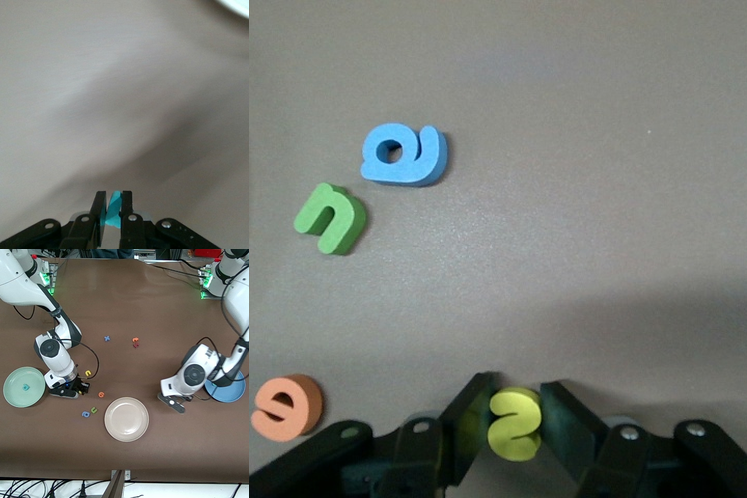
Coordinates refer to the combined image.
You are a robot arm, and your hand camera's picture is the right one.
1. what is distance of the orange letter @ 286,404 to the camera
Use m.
0.163 m.
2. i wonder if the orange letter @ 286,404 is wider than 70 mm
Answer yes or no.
No.
